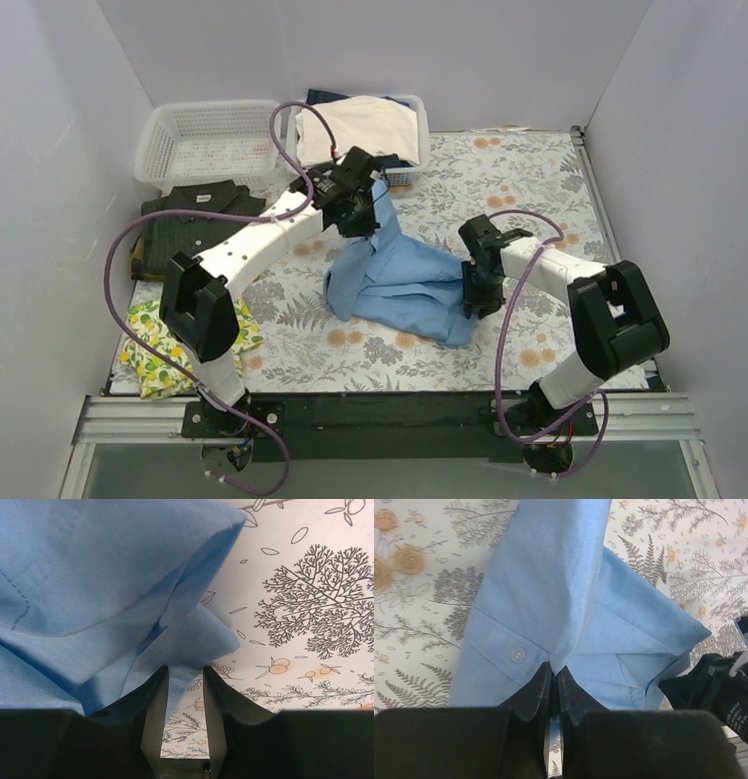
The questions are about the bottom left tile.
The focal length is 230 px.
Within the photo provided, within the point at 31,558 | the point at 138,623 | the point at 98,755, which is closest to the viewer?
the point at 98,755

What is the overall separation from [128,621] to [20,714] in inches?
3.42

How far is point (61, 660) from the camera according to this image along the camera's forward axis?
0.128m

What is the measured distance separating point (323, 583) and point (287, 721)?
3.75 inches

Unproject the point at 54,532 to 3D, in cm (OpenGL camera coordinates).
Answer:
(-5.1, 4.2, -8.8)

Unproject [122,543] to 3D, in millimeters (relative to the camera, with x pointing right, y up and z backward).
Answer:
(-26, 39, -91)

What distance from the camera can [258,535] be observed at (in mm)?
92

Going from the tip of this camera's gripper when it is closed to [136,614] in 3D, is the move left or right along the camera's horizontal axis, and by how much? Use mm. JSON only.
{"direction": "left", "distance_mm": 24}

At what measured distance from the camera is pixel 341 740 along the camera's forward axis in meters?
0.031

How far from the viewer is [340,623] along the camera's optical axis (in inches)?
4.72

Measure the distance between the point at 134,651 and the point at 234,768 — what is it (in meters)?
0.090

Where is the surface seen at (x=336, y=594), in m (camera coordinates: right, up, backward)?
(0.071, 0.023, -0.109)

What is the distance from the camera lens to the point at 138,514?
84 mm

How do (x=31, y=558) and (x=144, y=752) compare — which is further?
(x=31, y=558)

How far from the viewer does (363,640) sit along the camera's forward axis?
0.127 m

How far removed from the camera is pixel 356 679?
0.494 feet

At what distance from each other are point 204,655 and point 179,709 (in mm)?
69

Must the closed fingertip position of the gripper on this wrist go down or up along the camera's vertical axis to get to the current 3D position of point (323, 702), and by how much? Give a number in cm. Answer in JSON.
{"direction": "down", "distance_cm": 2.6}

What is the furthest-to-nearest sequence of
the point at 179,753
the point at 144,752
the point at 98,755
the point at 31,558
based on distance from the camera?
the point at 179,753 > the point at 31,558 > the point at 144,752 > the point at 98,755

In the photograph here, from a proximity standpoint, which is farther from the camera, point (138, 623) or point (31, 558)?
point (138, 623)

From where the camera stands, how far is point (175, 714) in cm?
19.2

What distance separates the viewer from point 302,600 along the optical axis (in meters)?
0.112

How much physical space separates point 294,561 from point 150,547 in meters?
0.062

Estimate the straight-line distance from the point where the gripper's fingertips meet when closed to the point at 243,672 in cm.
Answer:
3.8

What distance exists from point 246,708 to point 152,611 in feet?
0.212

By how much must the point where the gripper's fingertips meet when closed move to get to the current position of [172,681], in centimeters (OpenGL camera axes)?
(-0.9, -0.8, -0.8)
